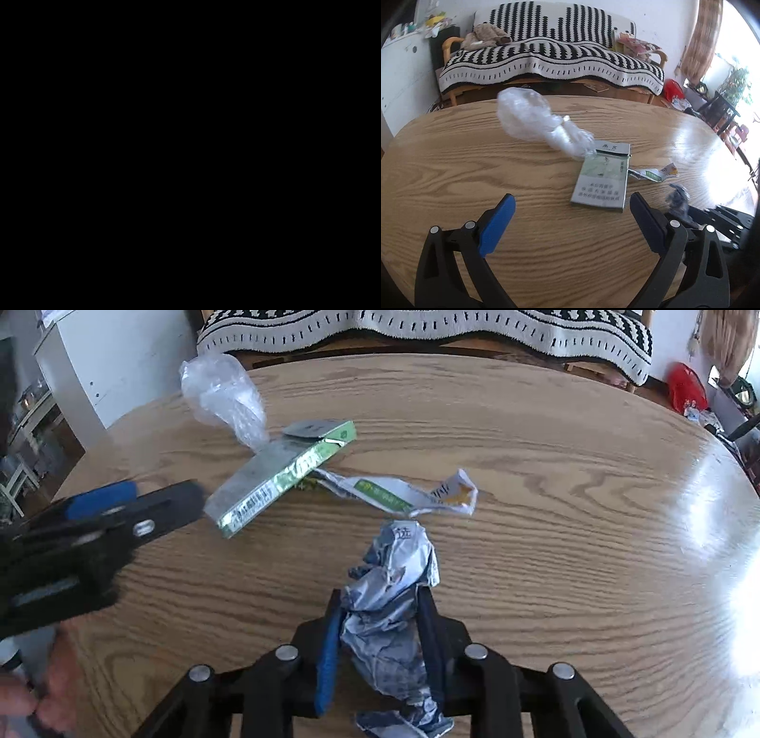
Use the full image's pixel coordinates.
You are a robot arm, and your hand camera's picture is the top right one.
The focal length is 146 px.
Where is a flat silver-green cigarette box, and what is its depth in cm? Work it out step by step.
Position in the image: (601, 180)
Endpoints: (580, 169), (627, 178)
Size in pixels = sqrt((627 - 580)^2 + (178 - 169)^2) = 48 px
Actual size ≈ 5.5 cm
Distance from the camera = focal length * actual size / size in pixels = 146 * 5.5 / 48 = 16.7 cm
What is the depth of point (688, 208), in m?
0.128
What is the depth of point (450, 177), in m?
0.147
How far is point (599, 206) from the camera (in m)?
0.139
